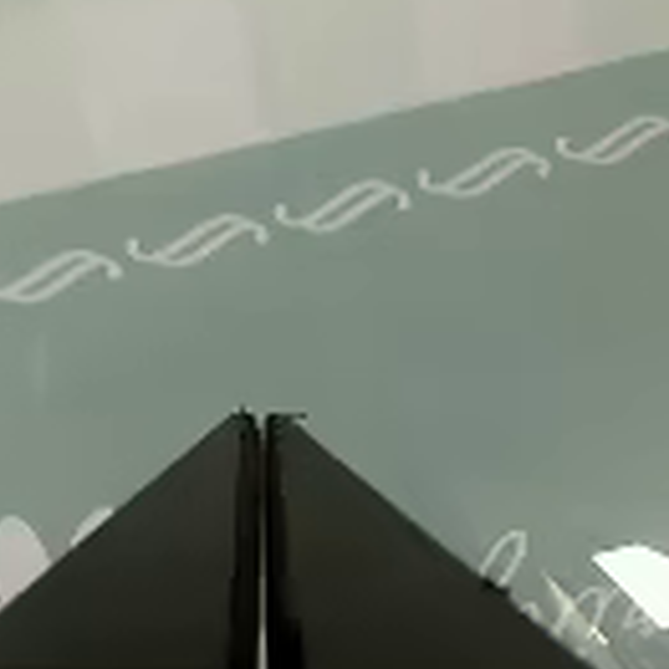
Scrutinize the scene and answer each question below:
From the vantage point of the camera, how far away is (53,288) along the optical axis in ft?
0.909

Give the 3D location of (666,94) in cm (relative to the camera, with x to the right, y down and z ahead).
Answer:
(8.1, -5.8, 29.9)

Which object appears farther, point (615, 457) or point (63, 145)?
point (615, 457)

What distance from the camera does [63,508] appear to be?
29.2cm

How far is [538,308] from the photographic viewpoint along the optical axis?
1.008ft

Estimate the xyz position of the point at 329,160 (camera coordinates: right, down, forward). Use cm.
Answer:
(-0.1, -4.0, 28.4)

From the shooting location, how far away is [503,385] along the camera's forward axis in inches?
12.22

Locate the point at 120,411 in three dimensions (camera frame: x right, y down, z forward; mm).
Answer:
(-51, 18, 289)

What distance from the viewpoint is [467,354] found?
306 mm

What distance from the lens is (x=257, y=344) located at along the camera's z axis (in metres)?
0.293

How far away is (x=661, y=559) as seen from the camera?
1.097 feet

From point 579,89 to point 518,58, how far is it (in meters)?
0.018

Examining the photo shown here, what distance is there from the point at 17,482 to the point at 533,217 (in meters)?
0.139

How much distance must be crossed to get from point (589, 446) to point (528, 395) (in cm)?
2.3

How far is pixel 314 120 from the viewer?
11.03 inches

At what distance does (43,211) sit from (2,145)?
17mm

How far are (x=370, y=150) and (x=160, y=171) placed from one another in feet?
0.161

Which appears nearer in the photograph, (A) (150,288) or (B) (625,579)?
(A) (150,288)

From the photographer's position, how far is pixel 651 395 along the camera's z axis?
1.053 ft

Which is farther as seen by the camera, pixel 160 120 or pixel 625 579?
pixel 625 579
